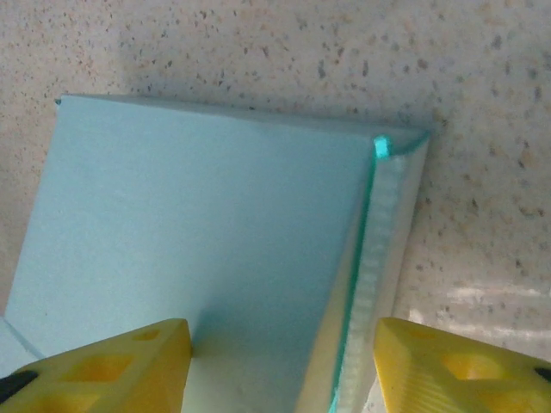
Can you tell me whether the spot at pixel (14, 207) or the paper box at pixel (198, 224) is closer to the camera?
The paper box at pixel (198, 224).
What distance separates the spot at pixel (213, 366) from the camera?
9.6 centimeters.
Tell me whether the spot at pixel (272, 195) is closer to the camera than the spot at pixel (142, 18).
Yes.
